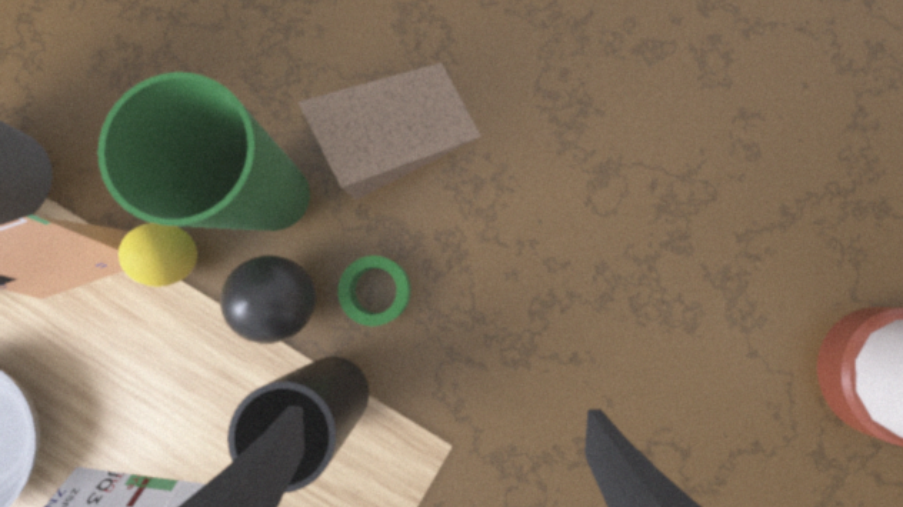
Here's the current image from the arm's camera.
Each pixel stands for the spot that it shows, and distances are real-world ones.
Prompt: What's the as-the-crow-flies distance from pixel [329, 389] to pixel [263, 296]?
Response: Around 0.068 m.

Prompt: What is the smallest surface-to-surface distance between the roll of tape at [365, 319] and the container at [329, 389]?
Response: Around 0.028 m.

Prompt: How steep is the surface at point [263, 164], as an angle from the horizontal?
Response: Around 84°.

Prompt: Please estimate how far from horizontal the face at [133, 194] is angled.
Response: Around 84°.

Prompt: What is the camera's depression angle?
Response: Around 86°.

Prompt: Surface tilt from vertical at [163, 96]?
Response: Around 6°.

